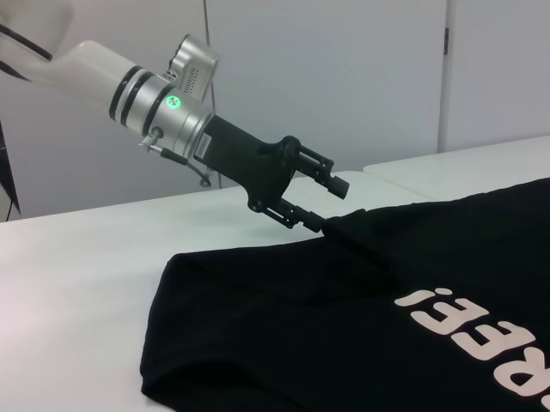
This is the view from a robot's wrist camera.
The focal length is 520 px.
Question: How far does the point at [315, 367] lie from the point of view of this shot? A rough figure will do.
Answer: 14 inches

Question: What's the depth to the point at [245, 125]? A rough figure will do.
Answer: 33 inches

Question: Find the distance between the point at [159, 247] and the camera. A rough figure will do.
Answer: 23 inches

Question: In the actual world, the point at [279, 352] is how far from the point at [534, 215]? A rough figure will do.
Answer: 16 inches

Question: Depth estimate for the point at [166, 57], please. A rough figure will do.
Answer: 30 inches

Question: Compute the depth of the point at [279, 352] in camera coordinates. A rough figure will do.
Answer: 14 inches

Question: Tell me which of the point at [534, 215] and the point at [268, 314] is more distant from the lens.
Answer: The point at [534, 215]

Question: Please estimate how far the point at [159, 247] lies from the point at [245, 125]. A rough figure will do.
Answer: 13 inches

